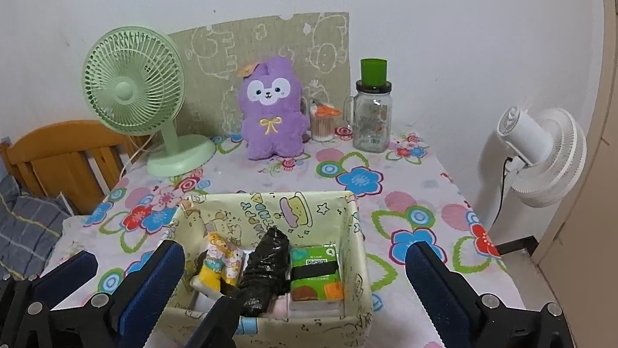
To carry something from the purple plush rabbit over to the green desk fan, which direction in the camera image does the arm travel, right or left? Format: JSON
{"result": "left"}
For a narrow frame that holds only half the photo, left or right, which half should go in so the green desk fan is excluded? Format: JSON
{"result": "right"}
